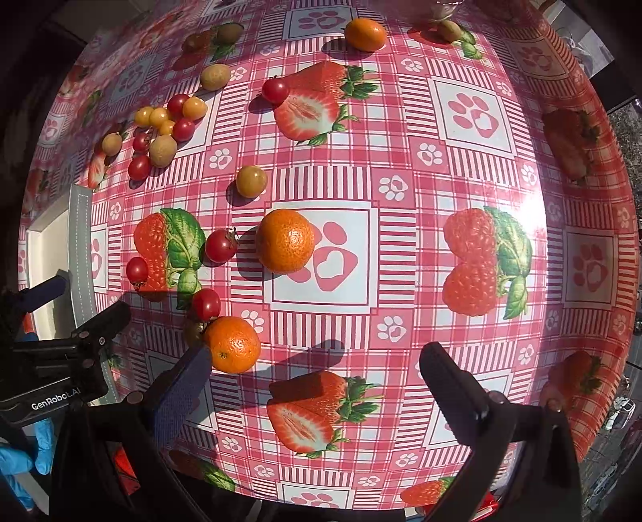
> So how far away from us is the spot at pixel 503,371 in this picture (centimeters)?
14.7 cm
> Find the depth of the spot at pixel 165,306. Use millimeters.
180 mm
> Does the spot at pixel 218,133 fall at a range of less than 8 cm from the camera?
no
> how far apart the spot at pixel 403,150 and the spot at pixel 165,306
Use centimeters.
22.3 cm
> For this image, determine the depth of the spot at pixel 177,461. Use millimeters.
191 mm
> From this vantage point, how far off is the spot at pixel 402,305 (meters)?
0.157 m
